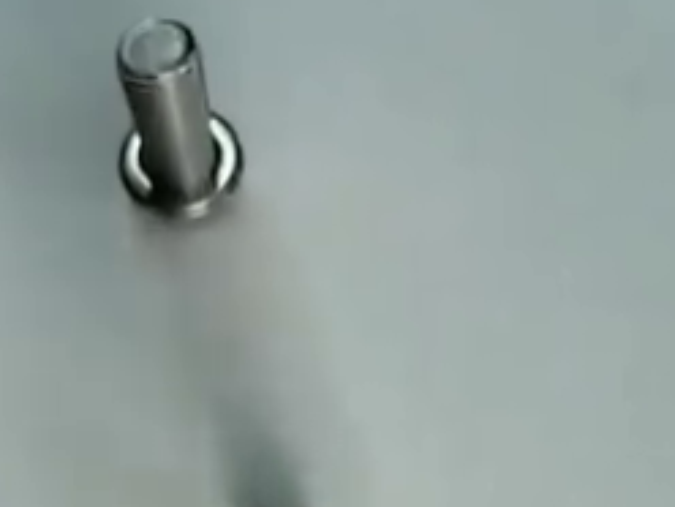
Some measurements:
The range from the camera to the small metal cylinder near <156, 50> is 11.3 centimetres.
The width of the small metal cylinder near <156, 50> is 1.8 centimetres.
